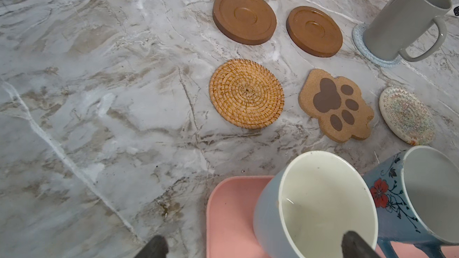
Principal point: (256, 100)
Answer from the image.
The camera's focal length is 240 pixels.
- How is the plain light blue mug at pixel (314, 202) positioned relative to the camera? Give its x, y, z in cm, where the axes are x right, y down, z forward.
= 6.2, 8.6, 23.9
